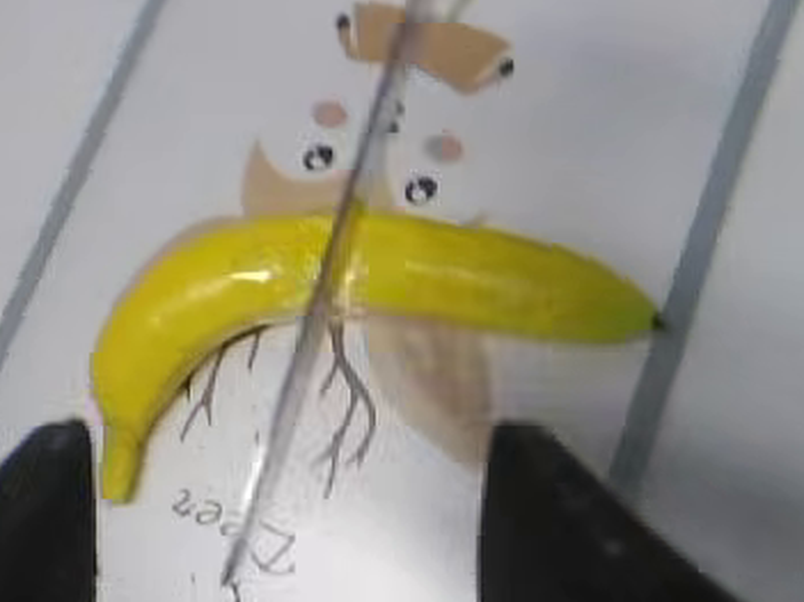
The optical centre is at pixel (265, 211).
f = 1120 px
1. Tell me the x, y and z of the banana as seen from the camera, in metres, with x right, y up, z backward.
(-0.010, -0.023, -0.370)
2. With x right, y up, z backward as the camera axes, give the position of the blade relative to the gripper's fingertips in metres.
(0.030, 0.037, -0.276)
